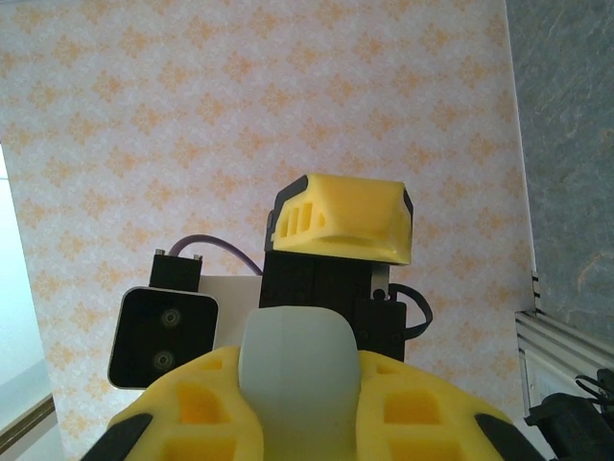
Q1. Distance of the spot at (x=257, y=187) from the lens? Give it in cm.
A1. 71.1 cm

Q2. Is the spot at (x=99, y=117) nearer the camera than the spot at (x=531, y=100), or is it the reverse?
A2. The spot at (x=531, y=100)

Q3. How much farther from the camera is the spot at (x=37, y=128) than the spot at (x=543, y=165)? Give it in cm.
A3. 12.9 cm

Q4. What's the camera's distance to the spot at (x=112, y=314)? Give it in cm.
A4. 72.7 cm

Q5. Is the spot at (x=548, y=411) nearer than 80 cm to the camera or not?
A5. Yep

